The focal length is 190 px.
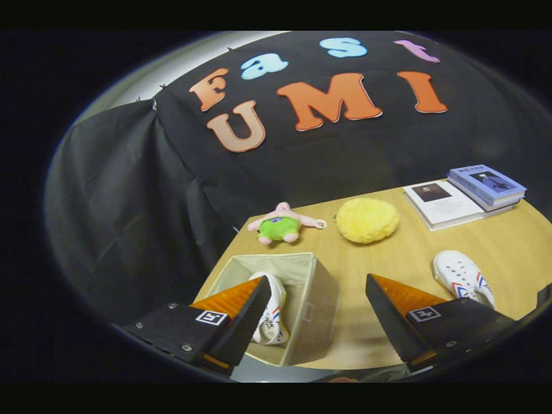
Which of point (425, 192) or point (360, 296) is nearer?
point (360, 296)

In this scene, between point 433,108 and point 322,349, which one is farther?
point 433,108

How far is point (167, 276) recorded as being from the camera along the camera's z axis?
80.9 centimetres

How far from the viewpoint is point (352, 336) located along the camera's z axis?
0.760ft

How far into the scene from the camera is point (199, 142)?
0.910 meters

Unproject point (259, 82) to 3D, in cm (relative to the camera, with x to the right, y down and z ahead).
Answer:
(-11.2, -61.2, 64.3)

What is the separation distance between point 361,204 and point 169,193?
94.6 centimetres

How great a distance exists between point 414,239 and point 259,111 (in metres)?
0.799

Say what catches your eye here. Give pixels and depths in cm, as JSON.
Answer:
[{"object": "open box", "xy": [314, 299], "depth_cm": 24.1}, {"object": "desk", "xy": [398, 261], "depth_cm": 33.7}]

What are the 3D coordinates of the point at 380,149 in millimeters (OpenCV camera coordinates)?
(413, -282, 652)

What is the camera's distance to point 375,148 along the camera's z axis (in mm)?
660

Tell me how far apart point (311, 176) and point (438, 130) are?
62.7 cm

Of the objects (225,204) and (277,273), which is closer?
(277,273)

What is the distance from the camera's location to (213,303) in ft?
0.331

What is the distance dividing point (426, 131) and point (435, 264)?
635 millimetres

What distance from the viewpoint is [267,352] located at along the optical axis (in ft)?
0.818

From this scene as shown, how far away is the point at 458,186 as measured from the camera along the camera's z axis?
0.402 m

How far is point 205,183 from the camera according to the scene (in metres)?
1.057
